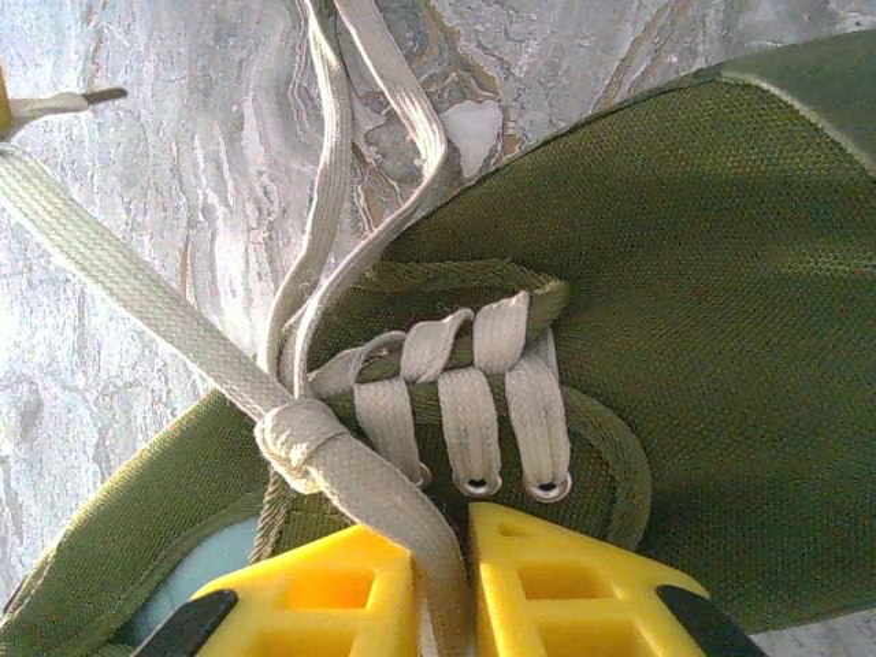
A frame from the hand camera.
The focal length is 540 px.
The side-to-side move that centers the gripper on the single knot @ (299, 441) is 2.2 centimetres left.
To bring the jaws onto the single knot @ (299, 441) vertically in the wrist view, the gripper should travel 2.3 centimetres up.
